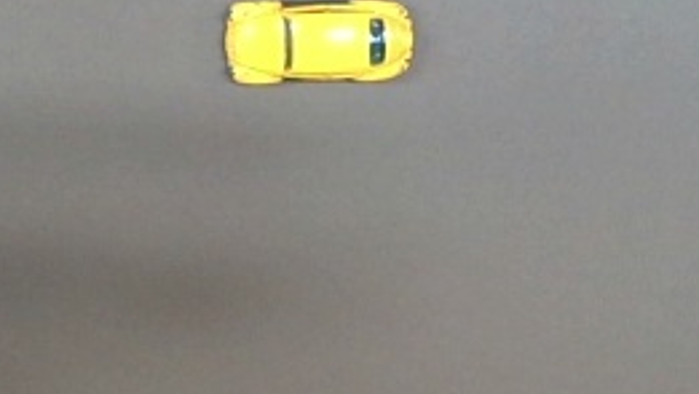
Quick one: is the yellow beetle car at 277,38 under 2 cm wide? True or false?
False.
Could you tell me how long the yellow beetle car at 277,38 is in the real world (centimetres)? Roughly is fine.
10 cm.
